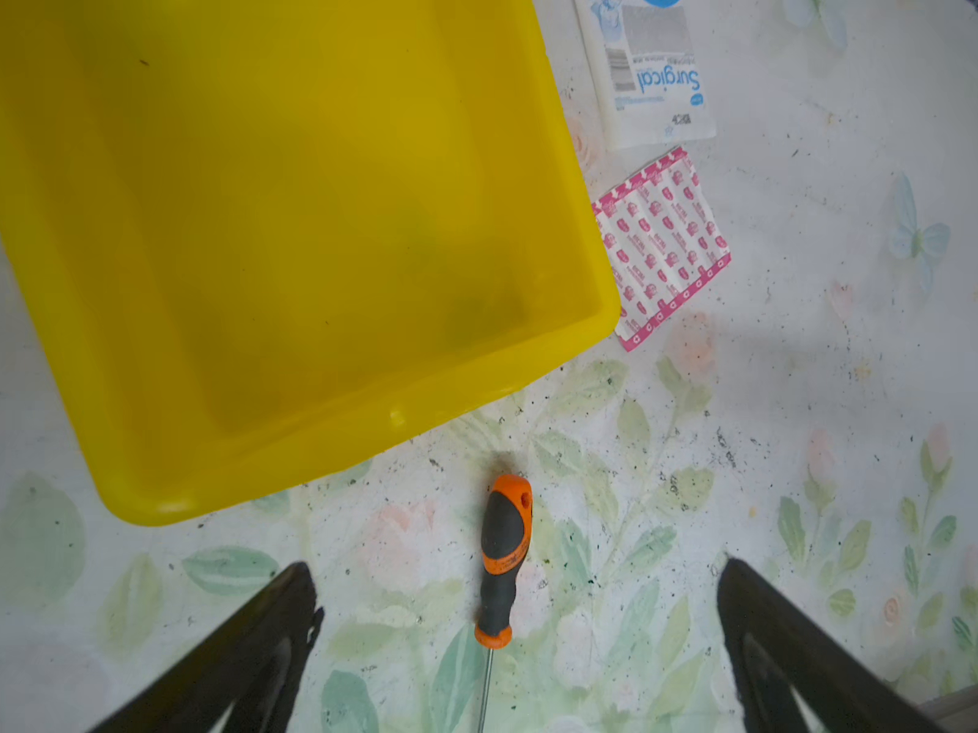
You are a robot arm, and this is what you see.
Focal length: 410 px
Q1. From fingertips to the red-and-white patterned packet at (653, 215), what's the distance? Answer in centimetres.
A1. about 25 cm

Q2. How far does the screwdriver lie from the point of view of this shot? Answer in centimetres.
A2. about 21 cm

Q3. how much do we shift the wrist sideways to center the fingers on the yellow bin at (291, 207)
Answer in centimetres.
A3. 10 cm to the left

Q4. What's the forward offset of the yellow bin from the fingertips along the tool axis? Answer in centimetres.
A4. about 14 cm

